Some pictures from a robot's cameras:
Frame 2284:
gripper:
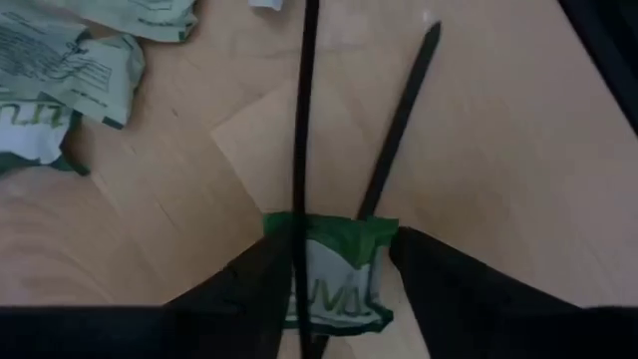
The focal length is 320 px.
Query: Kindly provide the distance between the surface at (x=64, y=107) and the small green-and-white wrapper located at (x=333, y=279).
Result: 8.3 cm
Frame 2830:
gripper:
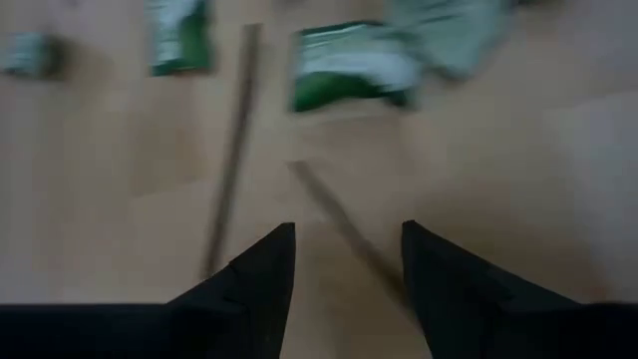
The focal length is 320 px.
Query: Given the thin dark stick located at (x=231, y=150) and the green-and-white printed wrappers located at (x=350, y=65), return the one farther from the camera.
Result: the thin dark stick
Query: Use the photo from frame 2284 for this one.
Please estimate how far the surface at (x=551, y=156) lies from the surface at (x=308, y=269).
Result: 6.9 cm
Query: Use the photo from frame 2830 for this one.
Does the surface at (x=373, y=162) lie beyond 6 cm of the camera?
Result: yep
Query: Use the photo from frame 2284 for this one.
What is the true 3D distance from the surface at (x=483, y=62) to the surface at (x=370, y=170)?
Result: 3.7 cm
